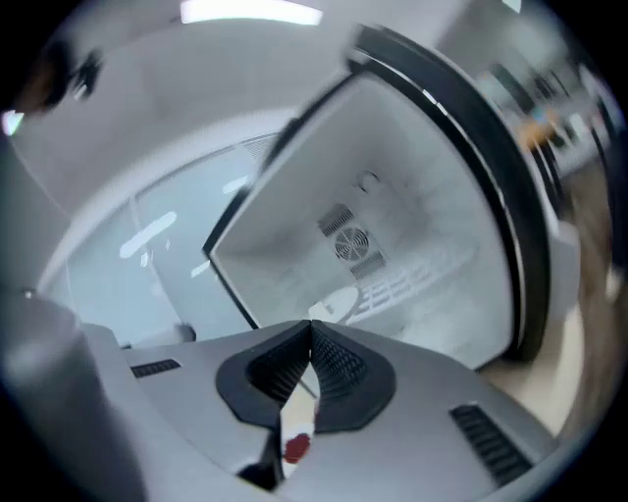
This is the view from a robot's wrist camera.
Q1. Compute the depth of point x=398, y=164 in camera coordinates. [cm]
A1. 21.8 cm

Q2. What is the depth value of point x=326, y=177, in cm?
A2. 26.0 cm

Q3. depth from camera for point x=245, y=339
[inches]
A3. 2.8 in

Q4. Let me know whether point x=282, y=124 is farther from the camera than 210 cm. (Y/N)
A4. N

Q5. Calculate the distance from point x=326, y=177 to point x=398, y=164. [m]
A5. 0.133 m

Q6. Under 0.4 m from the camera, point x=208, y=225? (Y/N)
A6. N

